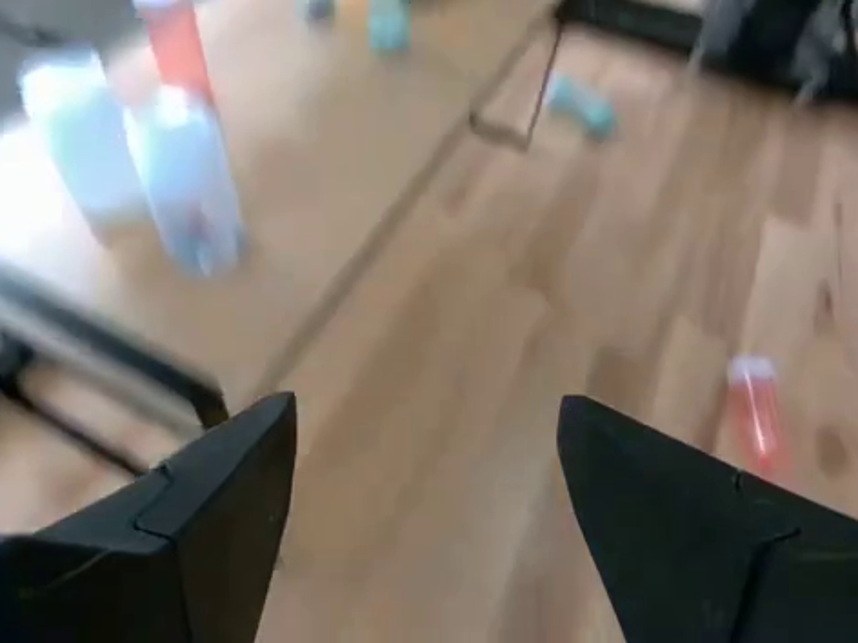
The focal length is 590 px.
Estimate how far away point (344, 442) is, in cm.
35.4
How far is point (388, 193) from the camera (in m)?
0.265
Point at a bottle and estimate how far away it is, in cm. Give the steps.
Pixel: (73, 108)
Edge pixels: (51, 155), (122, 124)
Span in the image = √((122 − 51)² + (155 − 124)²) = 77 px
Real span ≈ 3.0 cm
Depth = focal length × real span ÷ span in the image = 590 × 3.0 ÷ 77 = 23.0 cm
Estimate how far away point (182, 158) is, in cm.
21.3
